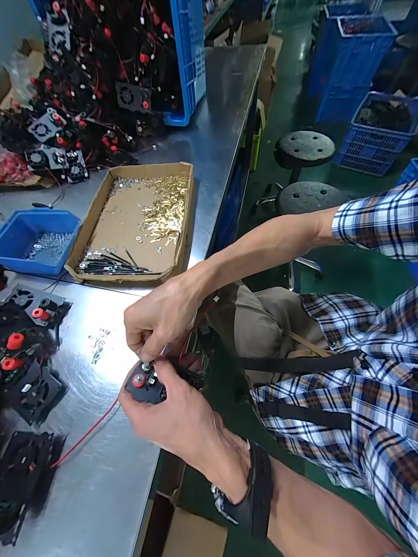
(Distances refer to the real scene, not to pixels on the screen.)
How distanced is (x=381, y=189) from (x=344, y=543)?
2.105 m

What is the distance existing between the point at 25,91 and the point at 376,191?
2.156m

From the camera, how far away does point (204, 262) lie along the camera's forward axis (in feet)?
0.833

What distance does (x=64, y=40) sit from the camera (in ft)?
1.655

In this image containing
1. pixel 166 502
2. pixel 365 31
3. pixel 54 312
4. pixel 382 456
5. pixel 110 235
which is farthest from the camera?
pixel 365 31

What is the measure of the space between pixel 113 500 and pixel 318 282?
1.348 metres

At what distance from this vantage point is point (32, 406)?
0.891 ft

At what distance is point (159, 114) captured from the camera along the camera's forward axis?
2.076 ft

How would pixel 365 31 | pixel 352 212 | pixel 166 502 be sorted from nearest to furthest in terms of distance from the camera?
pixel 352 212 → pixel 166 502 → pixel 365 31

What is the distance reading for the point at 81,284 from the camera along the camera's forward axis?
380 mm

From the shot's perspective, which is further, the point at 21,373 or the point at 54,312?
the point at 54,312

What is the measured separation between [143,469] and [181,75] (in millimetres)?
877

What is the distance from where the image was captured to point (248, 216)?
5.043ft

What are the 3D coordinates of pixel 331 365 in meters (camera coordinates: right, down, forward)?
(0.219, 0.156, 0.351)

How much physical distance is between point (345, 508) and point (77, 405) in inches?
14.08

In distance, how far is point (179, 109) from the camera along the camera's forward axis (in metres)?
0.630

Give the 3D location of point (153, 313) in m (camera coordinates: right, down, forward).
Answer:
(-0.063, 0.040, 0.222)

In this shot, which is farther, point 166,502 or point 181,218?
point 166,502

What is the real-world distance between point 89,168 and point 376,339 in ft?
2.499

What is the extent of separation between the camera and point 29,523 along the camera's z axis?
0.723 feet

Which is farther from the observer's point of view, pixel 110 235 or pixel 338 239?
pixel 110 235

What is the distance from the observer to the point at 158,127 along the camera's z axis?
0.648 metres

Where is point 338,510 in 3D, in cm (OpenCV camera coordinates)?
(14.6, 26.2, 22.1)
